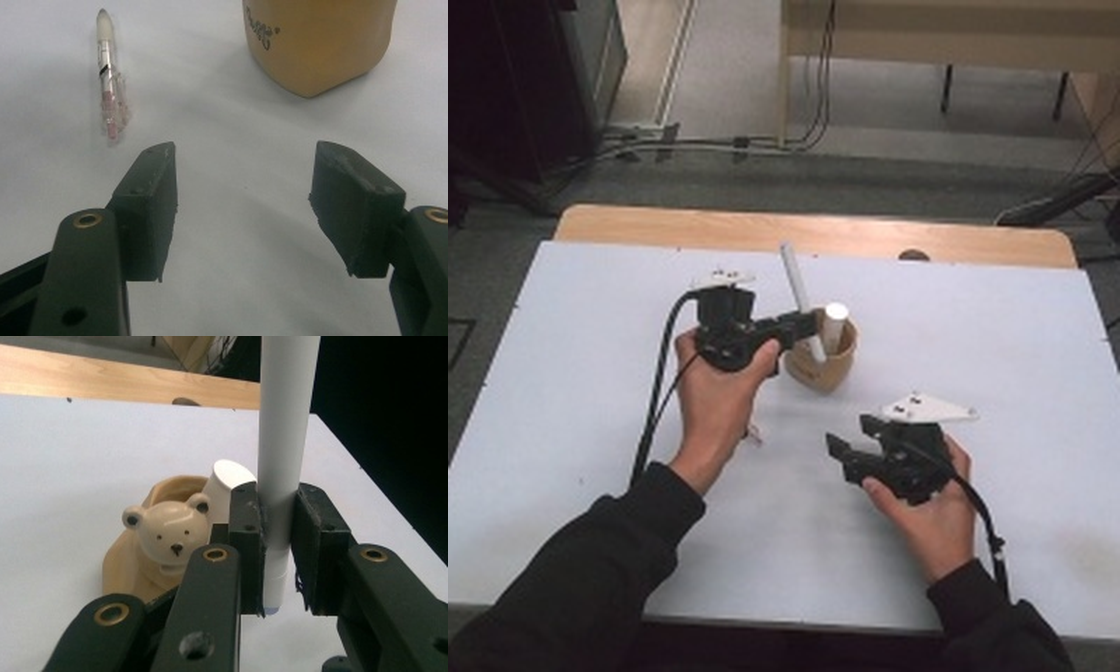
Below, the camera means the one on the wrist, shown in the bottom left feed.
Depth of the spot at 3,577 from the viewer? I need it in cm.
From the lens, the spot at 3,577 is about 17.5 cm away.
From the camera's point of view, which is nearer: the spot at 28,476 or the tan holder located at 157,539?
Measured from the camera, the closer of the spot at 28,476 and the tan holder located at 157,539 is the tan holder located at 157,539.
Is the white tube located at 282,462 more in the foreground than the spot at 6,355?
Yes
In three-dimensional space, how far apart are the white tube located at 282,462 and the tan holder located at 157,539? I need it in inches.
The Euclidean distance from the white tube located at 282,462 to the tan holder located at 157,539 measures 2.3 in.
